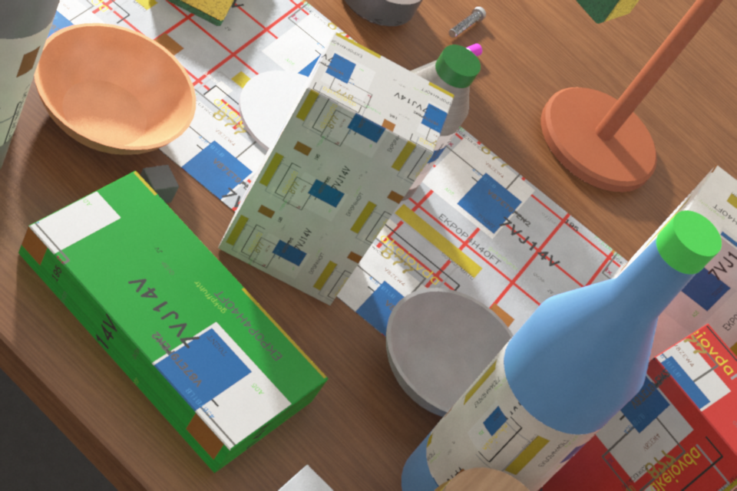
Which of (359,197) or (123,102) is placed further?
(123,102)

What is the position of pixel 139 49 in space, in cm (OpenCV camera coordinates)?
(-16.8, -14.4, 110.2)

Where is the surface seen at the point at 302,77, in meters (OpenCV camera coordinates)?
(-0.053, -0.133, 1.187)

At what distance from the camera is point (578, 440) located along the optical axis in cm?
89.2

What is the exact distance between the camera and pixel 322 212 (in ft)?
3.287

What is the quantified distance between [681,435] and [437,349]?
0.213m

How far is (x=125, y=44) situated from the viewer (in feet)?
3.609

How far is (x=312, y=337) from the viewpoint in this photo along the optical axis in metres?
1.043

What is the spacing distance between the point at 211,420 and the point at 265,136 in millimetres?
279

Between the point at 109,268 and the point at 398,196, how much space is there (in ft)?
0.632

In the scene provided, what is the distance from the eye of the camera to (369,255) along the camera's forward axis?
1109 mm

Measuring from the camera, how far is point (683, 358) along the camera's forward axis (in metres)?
0.927

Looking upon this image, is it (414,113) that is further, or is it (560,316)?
(414,113)

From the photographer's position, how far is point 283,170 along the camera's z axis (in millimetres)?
985

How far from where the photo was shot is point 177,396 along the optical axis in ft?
3.070

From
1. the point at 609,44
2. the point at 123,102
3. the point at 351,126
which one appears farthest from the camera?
the point at 609,44

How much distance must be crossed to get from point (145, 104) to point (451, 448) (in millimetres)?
353
